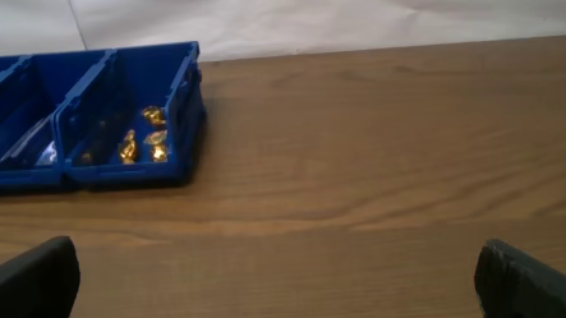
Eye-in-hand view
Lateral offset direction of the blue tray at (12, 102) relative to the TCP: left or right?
left
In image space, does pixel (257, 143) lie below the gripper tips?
no
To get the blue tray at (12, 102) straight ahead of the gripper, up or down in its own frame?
down
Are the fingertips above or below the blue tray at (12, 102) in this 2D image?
below
